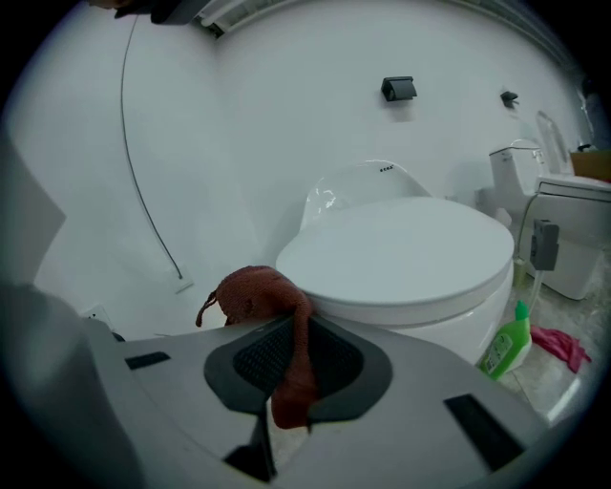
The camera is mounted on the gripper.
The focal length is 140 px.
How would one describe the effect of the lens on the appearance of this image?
The wide-angle lens visibly curves the scene and leaves the corners dark.

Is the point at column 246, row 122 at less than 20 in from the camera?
No

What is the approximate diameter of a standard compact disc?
A standard compact disc is approximately 12 centimetres in diameter.

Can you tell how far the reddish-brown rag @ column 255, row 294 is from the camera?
3.9 in

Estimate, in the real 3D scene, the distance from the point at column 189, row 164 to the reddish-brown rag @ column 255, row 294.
30.9 in

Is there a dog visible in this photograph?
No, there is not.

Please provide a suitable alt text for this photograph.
A gripper holds a reddish-brown cloth in front of a white toilet with its lid closed.

